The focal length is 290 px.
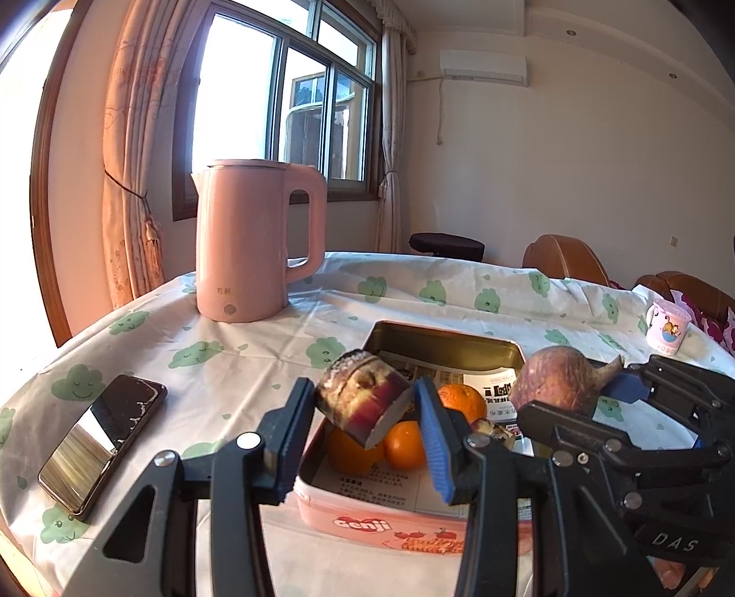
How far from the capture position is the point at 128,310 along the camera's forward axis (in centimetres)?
29.6

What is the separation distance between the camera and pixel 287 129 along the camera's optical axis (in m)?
1.412

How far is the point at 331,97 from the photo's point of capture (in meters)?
1.587

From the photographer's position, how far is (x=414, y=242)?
2164 millimetres

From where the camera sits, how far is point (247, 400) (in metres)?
0.224

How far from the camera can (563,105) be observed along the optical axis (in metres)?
1.675

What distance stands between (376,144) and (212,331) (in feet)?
7.555

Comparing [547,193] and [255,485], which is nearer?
[255,485]

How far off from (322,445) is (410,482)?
65mm

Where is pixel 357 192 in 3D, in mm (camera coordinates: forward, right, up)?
(2094, -74, 803)

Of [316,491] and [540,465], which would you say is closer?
[540,465]

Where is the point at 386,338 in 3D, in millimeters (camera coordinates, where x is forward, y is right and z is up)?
(297, 20, -41)

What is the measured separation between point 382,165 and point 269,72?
1.307m

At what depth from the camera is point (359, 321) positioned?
38.8 cm

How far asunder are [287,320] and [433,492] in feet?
0.928

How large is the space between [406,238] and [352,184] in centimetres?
75.7

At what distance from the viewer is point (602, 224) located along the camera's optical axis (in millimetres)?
1866

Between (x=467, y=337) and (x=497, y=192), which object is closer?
(x=467, y=337)

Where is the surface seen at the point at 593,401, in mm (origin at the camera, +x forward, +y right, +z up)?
(98, 105, -46)

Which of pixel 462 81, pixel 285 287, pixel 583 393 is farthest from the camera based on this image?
pixel 462 81

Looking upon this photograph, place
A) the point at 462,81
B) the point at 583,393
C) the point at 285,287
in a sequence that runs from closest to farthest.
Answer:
the point at 583,393
the point at 285,287
the point at 462,81

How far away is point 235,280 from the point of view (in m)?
0.347

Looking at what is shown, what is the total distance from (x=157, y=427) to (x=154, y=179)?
92.0cm
